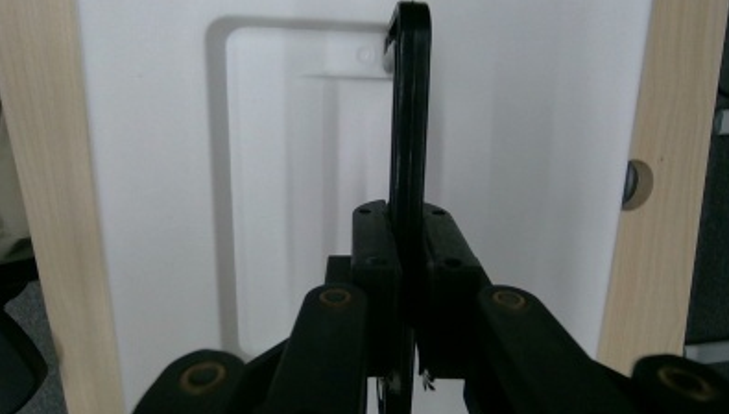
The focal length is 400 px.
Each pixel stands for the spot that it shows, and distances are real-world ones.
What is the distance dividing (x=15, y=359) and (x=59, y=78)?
0.675 ft

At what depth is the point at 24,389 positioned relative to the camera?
0.949 ft

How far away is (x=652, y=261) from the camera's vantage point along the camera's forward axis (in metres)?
0.41

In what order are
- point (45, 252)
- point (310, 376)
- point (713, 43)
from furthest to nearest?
point (713, 43) > point (45, 252) > point (310, 376)

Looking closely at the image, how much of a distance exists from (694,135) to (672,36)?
0.10 metres

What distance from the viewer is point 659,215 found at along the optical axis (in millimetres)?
401

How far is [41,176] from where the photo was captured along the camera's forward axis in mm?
290

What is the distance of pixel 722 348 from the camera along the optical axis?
52.12 inches

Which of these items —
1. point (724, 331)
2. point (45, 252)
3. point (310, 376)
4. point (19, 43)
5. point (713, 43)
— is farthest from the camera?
point (724, 331)

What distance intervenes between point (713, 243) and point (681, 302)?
3.541 feet

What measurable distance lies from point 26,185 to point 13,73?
80mm

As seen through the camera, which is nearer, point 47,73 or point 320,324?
point 320,324

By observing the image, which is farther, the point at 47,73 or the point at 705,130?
the point at 705,130

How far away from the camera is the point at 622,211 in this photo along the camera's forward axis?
1.284 feet

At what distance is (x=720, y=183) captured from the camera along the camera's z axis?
3.901 ft

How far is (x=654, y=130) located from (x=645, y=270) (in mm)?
141

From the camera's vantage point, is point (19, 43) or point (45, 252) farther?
point (45, 252)

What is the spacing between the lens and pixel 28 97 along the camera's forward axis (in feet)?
0.91

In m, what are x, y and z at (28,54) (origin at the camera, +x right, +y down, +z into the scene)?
(-0.235, -0.107, 0.273)

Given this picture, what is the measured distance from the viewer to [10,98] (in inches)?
10.88

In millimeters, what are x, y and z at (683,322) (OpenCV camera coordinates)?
(338, 122, 429)

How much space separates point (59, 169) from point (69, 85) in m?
0.06

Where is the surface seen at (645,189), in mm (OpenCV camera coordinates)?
(274, -17, 395)
